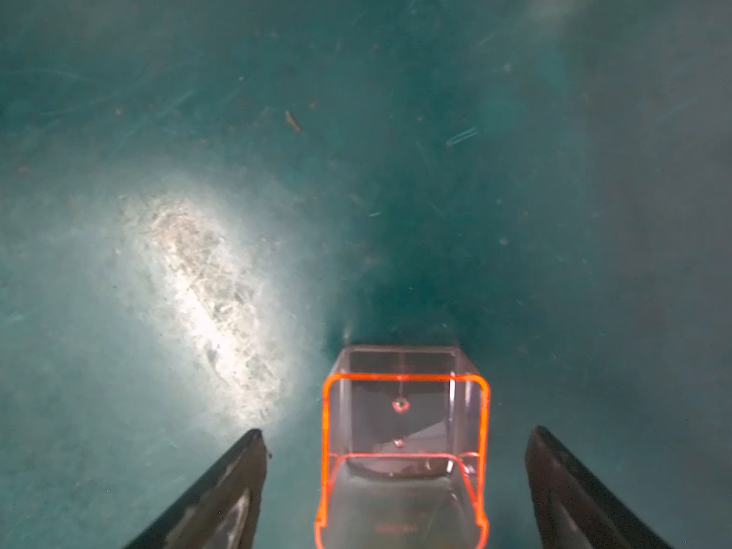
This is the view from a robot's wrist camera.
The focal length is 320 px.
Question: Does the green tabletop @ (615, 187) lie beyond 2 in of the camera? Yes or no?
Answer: Yes

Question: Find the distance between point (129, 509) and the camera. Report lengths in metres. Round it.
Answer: That's 0.14 m.

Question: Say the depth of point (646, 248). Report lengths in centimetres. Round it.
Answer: 11 cm, roughly.

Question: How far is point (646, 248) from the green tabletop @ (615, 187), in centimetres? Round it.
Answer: I'd say 3 cm.

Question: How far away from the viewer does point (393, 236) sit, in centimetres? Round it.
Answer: The depth is 12 cm.

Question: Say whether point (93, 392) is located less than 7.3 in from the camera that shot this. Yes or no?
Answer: Yes

